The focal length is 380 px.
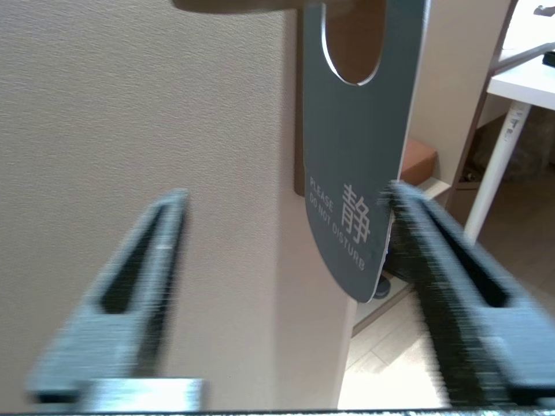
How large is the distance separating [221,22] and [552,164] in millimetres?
2056

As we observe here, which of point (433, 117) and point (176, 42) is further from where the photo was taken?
point (433, 117)

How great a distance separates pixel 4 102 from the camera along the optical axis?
149mm

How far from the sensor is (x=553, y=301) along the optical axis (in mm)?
1241

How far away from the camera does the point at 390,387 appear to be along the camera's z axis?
103.7 cm

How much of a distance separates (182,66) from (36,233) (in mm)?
112

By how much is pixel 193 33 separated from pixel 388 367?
110.7 centimetres

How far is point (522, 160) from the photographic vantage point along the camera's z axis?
5.507 ft

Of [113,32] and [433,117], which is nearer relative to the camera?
[113,32]

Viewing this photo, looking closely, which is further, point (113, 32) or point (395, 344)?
point (395, 344)

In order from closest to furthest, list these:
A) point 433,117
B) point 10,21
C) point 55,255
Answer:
point 10,21 < point 55,255 < point 433,117

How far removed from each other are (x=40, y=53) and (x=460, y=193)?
1364mm

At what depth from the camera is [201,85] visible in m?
0.20

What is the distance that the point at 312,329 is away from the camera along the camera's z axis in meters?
0.41

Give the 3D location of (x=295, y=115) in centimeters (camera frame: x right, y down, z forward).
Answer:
(1.1, -6.0, 24.9)

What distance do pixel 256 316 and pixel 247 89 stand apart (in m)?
0.21

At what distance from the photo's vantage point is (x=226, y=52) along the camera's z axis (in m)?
0.20

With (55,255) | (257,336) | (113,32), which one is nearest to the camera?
(113,32)

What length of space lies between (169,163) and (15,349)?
14.3 cm

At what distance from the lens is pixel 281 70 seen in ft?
0.72

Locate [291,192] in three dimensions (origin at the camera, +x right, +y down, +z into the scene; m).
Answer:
(0.009, -0.011, 0.278)

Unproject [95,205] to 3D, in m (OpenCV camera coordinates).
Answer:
(-0.097, -0.001, 0.195)

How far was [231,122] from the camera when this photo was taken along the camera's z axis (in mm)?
219
